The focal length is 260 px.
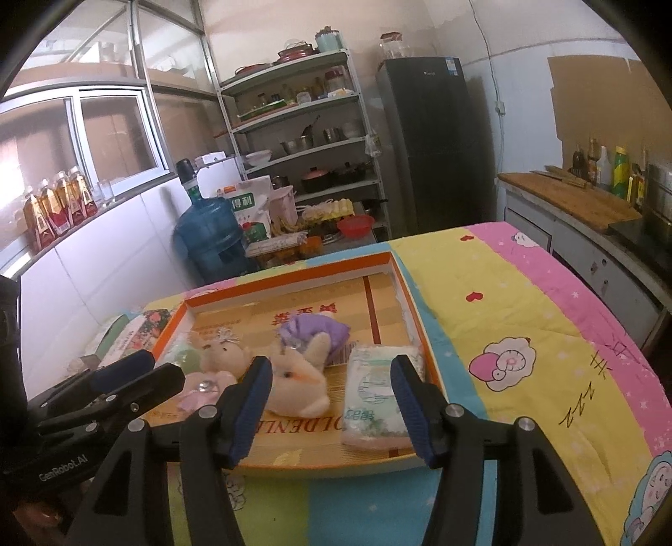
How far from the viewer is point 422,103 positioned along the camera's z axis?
1288 mm

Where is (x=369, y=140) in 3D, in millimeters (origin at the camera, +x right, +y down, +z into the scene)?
(256, -1079, 1575)

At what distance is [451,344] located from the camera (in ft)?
0.667

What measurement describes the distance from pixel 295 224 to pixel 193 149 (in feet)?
3.033

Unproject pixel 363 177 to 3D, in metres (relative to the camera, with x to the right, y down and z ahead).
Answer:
(0.236, -0.900, 1.854)

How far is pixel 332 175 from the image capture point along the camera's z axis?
1867mm

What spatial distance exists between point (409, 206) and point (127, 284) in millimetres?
1890

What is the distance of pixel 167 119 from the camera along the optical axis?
1049mm

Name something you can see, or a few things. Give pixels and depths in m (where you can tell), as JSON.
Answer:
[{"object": "pink dress", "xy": [203, 390], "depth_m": 0.183}, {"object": "purple dress", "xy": [318, 330], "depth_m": 0.204}, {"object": "soft tissue pack", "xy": [369, 398], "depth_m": 0.155}, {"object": "cloth", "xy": [524, 335], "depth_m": 0.182}, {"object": "clear bag", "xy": [185, 356]}, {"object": "shallow orange-rimmed cardboard tray", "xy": [294, 272], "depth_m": 0.316}]

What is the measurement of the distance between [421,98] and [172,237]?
5.496ft

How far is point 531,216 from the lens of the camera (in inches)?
28.33

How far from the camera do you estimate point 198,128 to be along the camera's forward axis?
1.415 metres

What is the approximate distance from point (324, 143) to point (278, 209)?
0.940m

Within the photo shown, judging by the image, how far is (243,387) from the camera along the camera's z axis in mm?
90

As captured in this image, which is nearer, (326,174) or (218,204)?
(218,204)

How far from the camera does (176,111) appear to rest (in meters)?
1.134

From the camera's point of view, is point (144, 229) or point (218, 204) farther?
point (218, 204)
